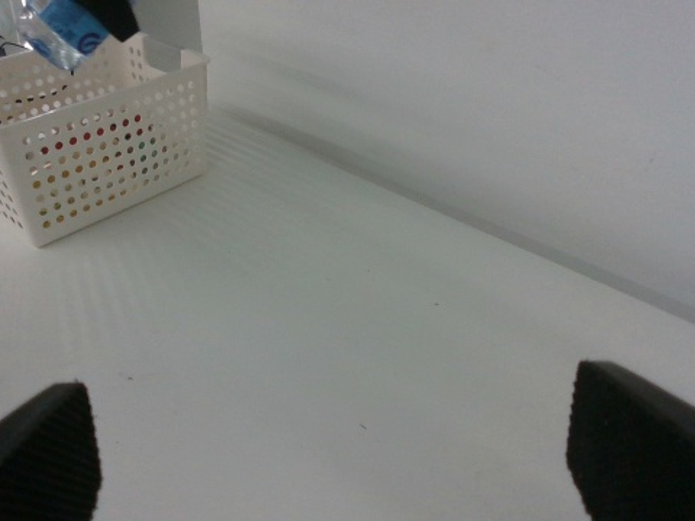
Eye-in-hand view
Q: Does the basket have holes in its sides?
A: Yes, its sides are covered in small round holes.
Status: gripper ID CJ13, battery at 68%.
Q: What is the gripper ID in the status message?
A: The gripper ID is CJ13.
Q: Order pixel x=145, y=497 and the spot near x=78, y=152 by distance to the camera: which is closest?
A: pixel x=145, y=497
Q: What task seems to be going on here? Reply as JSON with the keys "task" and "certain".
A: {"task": "putting items into a basket or taking them out of it", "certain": false}
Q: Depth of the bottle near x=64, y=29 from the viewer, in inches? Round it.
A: 21
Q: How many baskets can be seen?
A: There is one basket in view.
